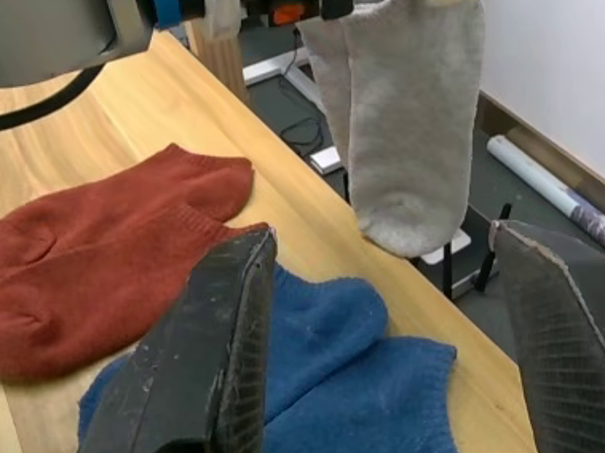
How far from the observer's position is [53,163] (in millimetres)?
494

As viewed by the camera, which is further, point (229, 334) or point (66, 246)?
point (66, 246)

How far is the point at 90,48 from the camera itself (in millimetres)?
200

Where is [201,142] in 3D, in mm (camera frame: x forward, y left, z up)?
(495, 79, 67)

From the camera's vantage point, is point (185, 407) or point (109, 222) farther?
point (109, 222)

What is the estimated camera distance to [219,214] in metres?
0.423

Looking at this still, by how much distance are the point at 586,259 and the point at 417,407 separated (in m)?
0.245

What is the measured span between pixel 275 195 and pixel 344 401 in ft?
0.567

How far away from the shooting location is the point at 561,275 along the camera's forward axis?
76 mm

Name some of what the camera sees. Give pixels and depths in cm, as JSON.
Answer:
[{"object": "rust-red socks", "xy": [94, 260], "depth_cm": 40.2}]

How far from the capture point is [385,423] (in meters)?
0.302

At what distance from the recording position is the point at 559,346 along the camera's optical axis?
7.6cm

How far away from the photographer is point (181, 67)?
56.7 cm

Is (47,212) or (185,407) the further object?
(47,212)

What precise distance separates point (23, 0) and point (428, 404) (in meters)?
0.244

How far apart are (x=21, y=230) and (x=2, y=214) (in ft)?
0.127

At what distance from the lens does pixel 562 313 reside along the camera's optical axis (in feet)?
0.245

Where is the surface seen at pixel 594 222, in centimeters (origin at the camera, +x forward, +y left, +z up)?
(121.8, -58.4, 0.7)
